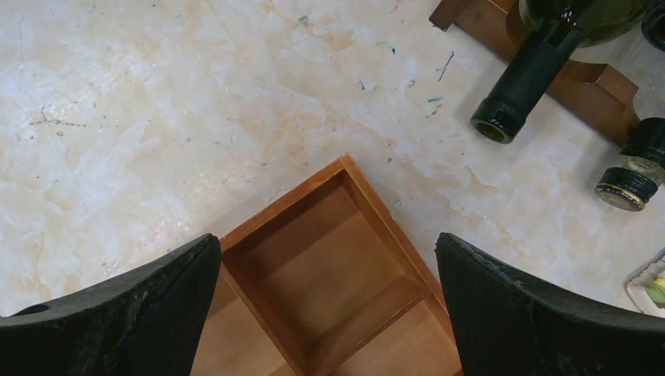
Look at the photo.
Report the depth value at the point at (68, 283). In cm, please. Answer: 22.3 cm
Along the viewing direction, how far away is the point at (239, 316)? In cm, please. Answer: 22.8 cm
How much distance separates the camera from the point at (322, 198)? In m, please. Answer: 0.237 m
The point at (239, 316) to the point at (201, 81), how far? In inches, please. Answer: 6.0 in
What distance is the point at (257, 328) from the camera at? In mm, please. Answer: 229 mm
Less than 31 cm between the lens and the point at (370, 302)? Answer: yes
